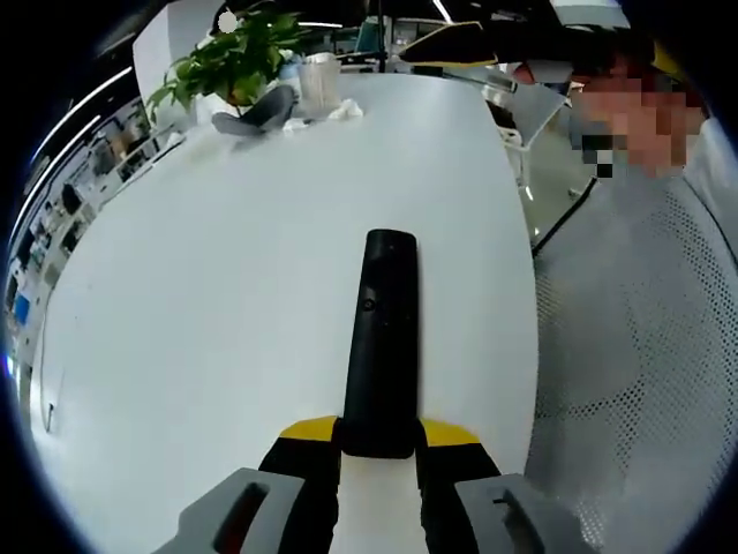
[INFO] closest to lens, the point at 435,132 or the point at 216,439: the point at 216,439
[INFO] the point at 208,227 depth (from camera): 21.2 cm
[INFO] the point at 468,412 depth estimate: 12.4 cm
